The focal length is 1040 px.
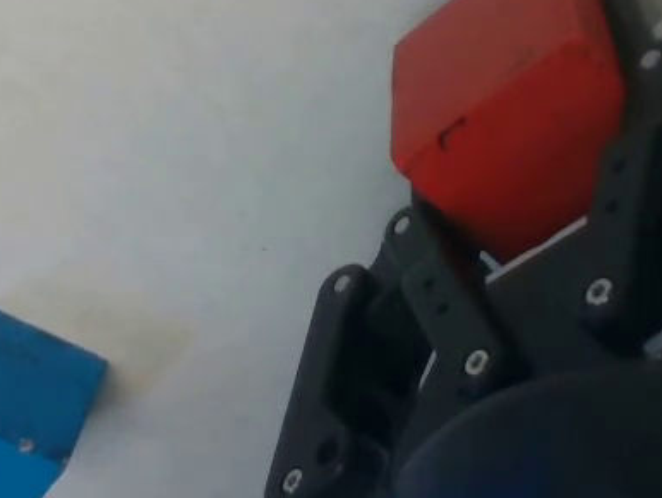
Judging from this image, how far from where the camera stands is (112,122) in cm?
32.4

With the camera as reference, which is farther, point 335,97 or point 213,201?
point 213,201

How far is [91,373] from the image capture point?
15.33 inches

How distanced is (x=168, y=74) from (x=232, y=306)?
9.4cm

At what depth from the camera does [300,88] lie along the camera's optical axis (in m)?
0.307

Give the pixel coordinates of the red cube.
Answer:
(508,115)

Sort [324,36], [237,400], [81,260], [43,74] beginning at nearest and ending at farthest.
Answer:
[324,36] → [43,74] → [81,260] → [237,400]

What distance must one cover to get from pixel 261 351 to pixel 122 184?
83mm

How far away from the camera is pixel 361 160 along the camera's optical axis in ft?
1.055

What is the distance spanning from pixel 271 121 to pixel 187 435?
0.516ft

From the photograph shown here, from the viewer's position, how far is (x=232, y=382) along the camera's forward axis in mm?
396

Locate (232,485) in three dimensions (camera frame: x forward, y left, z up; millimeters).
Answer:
(439, 40, -97)

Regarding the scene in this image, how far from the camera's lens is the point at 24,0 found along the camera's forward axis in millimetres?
300

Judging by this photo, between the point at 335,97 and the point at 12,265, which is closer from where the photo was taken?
the point at 335,97

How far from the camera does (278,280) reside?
14.15 inches

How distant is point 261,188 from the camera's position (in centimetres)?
33.3

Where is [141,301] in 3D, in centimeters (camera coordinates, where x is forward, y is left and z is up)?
(37.4, 6.6, -1.8)

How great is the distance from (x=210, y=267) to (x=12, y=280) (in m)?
0.070
